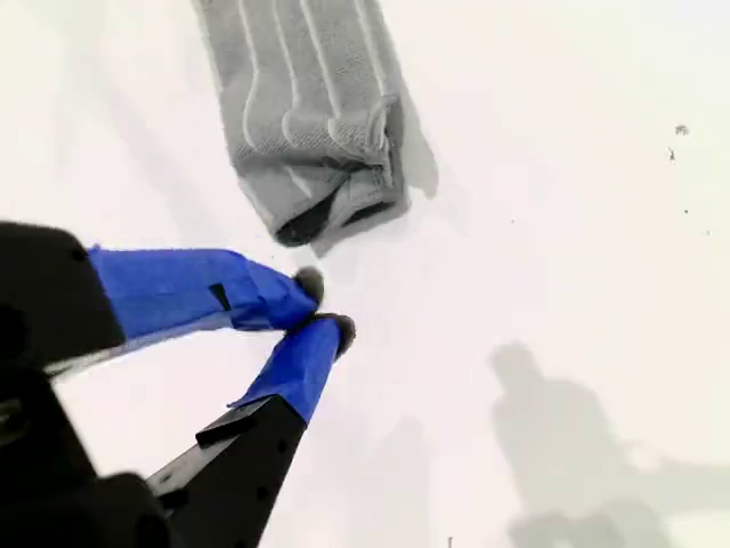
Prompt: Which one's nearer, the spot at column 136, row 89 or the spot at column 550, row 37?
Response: The spot at column 550, row 37.

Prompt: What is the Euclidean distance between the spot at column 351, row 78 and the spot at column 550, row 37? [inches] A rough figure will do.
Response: Close to 3 inches.

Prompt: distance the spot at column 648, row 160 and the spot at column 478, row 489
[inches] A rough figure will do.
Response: They're about 6 inches apart.

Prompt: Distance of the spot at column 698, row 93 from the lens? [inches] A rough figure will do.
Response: 7 inches or so.

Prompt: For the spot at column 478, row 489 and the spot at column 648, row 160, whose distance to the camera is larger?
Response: That would be the spot at column 478, row 489.

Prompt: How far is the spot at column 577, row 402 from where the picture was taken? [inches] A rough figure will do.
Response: Close to 8 inches.

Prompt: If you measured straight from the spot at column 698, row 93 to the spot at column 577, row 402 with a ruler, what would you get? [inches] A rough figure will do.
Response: ~5 inches

